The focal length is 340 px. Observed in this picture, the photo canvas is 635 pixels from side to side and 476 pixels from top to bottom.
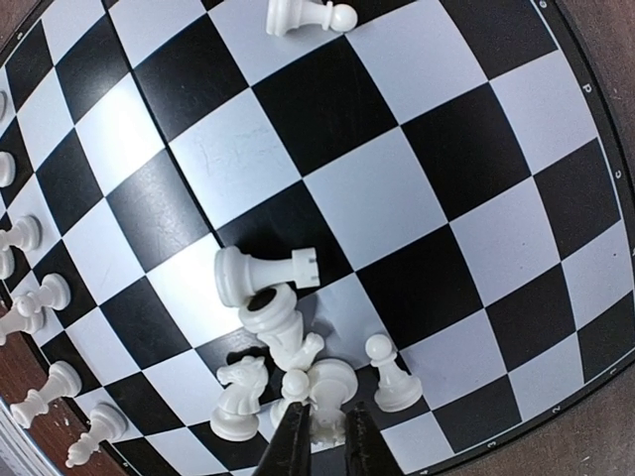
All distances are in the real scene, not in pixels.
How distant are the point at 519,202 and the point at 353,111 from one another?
0.057 m

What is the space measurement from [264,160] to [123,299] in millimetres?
75

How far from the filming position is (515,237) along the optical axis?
0.094m

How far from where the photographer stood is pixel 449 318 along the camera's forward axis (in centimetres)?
10.1

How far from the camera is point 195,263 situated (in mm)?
104

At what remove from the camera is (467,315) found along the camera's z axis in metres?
0.100

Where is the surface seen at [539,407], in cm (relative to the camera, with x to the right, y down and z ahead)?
(8.9, 7.1, 10.7)

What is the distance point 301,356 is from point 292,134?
0.066 metres

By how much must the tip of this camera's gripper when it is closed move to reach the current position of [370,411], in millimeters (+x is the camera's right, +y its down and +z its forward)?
(16, 10, 19)

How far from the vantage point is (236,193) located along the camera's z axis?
0.321 feet

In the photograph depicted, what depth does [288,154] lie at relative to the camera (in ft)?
0.309

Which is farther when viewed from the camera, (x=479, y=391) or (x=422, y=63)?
(x=479, y=391)

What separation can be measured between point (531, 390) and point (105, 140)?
184 mm

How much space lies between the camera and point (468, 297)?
0.099 metres

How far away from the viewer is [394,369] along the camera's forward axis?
3.85 inches

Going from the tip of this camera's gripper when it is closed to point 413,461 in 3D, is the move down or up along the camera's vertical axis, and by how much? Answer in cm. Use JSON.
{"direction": "down", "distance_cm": 4.1}

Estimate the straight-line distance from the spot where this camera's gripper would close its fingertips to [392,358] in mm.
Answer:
26

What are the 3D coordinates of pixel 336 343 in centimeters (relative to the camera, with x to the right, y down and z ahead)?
(0.5, 3.5, 10.6)

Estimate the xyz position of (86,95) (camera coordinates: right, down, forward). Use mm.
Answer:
(-86, -51, 95)

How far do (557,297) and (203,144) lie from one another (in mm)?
127

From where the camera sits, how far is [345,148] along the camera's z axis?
9.3 centimetres

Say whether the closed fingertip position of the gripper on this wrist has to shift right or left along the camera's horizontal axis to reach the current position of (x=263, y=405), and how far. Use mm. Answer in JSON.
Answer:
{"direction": "left", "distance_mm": 24}

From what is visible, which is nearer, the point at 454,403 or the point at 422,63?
the point at 422,63
